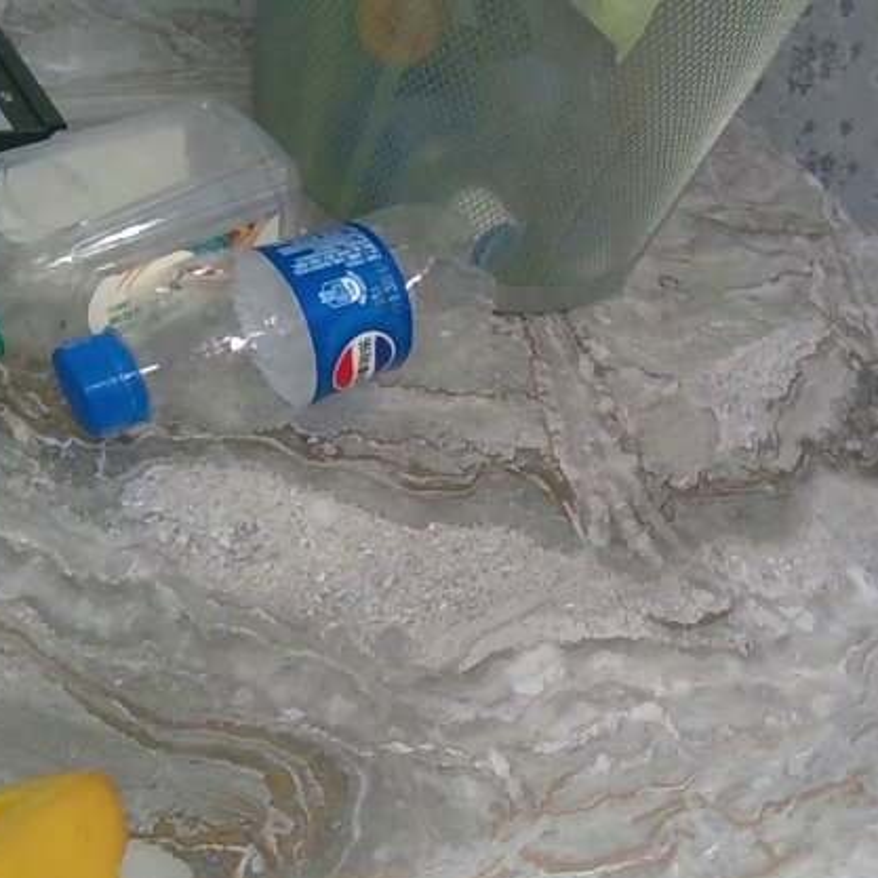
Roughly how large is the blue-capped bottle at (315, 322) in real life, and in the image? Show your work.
Real span ≈ 15.5 cm
Edges: (59, 386), (492, 278)
Apparent span = √((492 − 59)² + (386 − 278)²) = 446 px
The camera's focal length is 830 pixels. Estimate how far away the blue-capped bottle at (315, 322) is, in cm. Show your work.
Depth = focal length × real span / apparent span = 830 × 15.5 / 446 = 28.8 cm
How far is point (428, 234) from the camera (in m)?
0.31
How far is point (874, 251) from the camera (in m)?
0.57
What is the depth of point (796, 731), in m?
0.31
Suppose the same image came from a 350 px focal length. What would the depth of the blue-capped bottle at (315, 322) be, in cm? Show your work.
Depth = focal length × real span / apparent span = 350 × 15.5 / 446 = 12.2 cm
